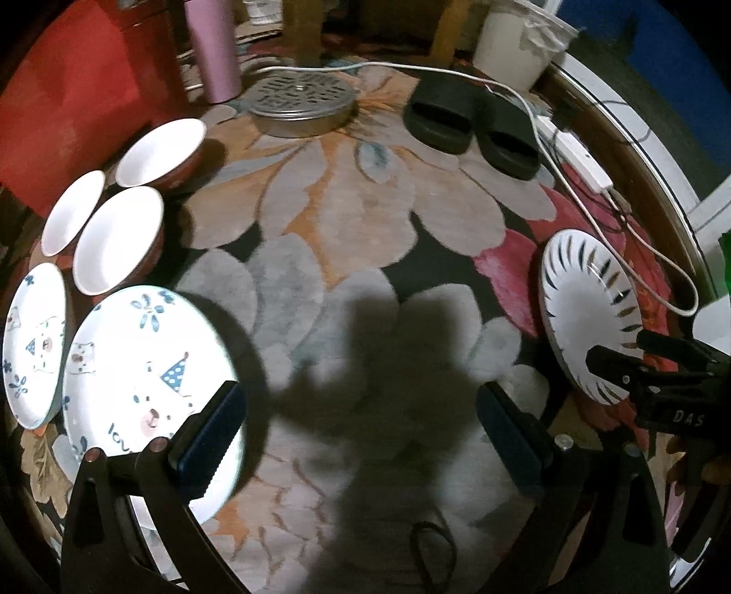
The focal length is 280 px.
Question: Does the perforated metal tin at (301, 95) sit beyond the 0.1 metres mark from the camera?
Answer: yes

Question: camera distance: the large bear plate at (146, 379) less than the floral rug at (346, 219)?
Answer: yes

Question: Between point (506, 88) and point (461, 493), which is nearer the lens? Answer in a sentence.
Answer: In this photo, of point (461, 493) and point (506, 88), the one closer to the camera is point (461, 493).

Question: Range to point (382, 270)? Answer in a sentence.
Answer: Point (382, 270) lies at roughly 0.234 metres from the camera.

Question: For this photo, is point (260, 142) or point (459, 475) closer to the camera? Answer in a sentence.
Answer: Of point (260, 142) and point (459, 475), nearest the camera position is point (459, 475).

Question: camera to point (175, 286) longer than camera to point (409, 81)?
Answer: no

